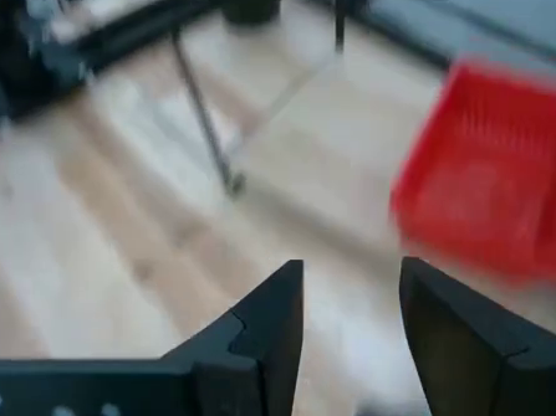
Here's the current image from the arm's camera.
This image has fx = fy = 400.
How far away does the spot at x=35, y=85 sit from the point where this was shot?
around 507 mm
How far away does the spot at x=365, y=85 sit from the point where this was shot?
around 417 mm
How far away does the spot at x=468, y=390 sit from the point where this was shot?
around 65 mm
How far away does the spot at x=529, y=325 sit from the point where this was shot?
around 64 mm
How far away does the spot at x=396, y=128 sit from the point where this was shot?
around 376 mm
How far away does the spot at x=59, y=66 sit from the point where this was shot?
around 516 mm
